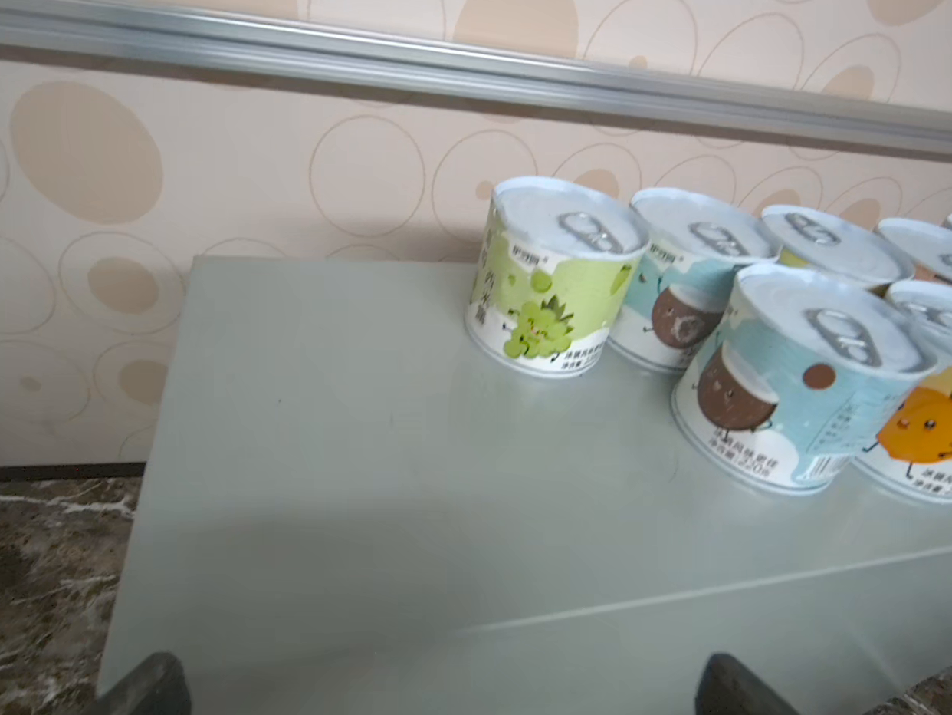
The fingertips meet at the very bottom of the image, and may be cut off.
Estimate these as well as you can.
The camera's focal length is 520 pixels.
The orange fruit at 930,431 within 50 centimetres of the fingers' ends?
[A] Yes
[B] No
-> [A]
